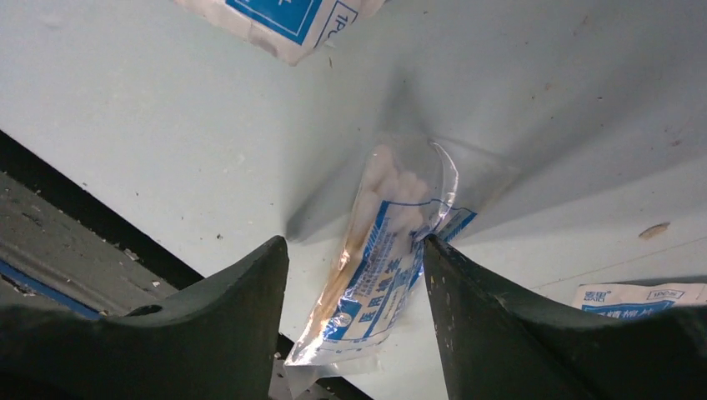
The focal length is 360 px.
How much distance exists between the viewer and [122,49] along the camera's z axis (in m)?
0.104

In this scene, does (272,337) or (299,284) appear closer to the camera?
(272,337)

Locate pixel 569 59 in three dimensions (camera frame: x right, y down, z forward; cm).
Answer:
(6.0, -4.0, 10.0)

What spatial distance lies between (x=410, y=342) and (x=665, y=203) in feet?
0.444

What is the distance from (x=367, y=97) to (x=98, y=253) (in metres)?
0.144

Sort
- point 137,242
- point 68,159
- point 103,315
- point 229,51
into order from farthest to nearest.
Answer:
1. point 103,315
2. point 137,242
3. point 68,159
4. point 229,51

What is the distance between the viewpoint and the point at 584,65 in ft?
0.329

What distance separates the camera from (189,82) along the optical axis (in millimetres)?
110

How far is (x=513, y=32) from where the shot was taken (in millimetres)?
96

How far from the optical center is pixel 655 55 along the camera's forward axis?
97 millimetres

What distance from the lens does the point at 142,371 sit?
0.053 meters

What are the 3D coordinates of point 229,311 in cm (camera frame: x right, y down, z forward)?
(-2.8, 2.4, 8.0)

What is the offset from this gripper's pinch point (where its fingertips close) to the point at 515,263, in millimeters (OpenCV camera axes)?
(70, 10, 5)

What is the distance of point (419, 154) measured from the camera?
0.121 meters

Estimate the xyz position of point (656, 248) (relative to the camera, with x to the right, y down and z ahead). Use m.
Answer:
(0.122, 0.019, 0.145)

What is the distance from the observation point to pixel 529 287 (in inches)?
6.50

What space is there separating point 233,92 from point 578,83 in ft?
0.340

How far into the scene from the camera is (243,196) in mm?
138

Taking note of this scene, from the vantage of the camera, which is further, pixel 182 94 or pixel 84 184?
pixel 84 184

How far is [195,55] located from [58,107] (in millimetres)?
55

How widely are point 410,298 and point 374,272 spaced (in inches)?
1.86

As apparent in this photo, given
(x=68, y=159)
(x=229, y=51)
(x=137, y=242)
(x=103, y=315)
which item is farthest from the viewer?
(x=103, y=315)

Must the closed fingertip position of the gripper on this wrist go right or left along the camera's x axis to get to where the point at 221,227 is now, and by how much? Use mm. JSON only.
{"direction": "left", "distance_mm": 56}

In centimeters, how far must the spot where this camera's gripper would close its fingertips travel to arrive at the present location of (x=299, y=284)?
4.2

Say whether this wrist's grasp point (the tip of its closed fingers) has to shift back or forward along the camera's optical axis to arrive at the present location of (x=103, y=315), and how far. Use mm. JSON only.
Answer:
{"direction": "forward", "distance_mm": 45}

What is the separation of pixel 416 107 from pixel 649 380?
88 mm
